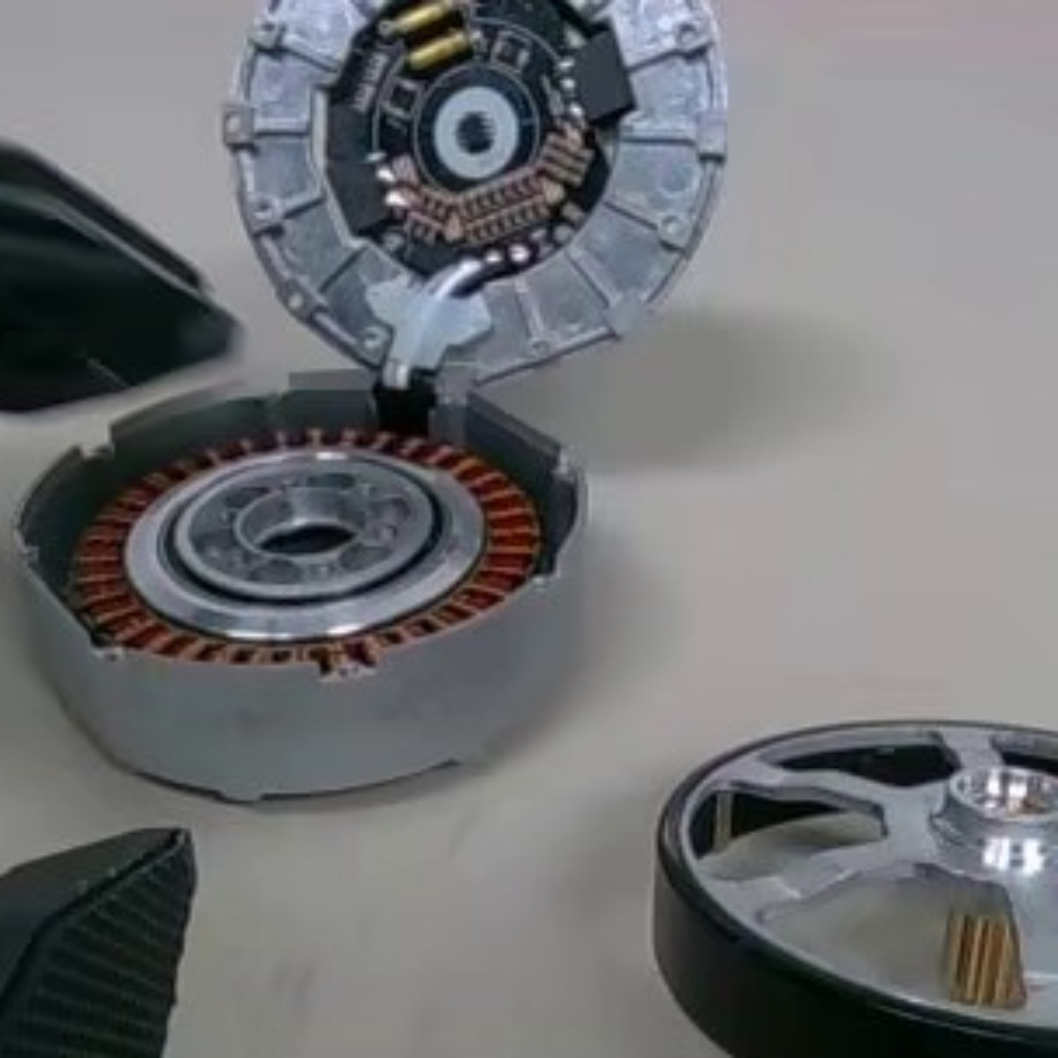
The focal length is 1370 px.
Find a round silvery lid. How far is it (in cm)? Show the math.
Position in the image: (478, 113)
Endpoints: (224, 135), (725, 135)
Size in the image = 725 - 224 = 501 px
Real size ≈ 9.1 cm
Distance from the camera = focal length · real size / size in the image = 1370 · 9.1 / 501 = 24.9 cm
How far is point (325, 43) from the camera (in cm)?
24.3
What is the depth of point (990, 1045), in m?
0.144
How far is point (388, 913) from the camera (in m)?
0.198
